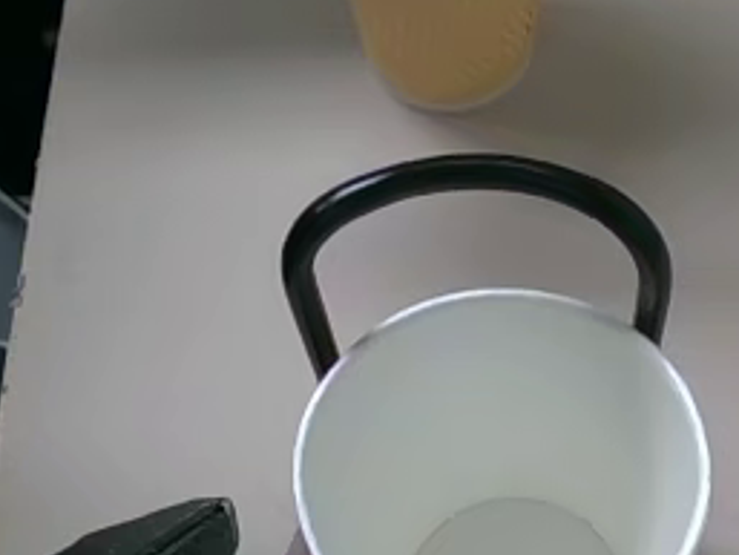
How far off is point (415, 18) from whoever took this picture? Roughly is fine. Say it as you would aloud. thirty-three centimetres
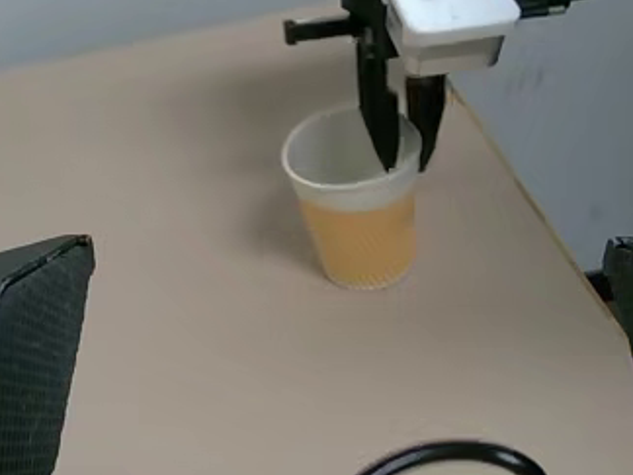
How far off is point (313, 278) from whoever took this picture? Roughly is fine. Say it as you would aloud. forty-four centimetres
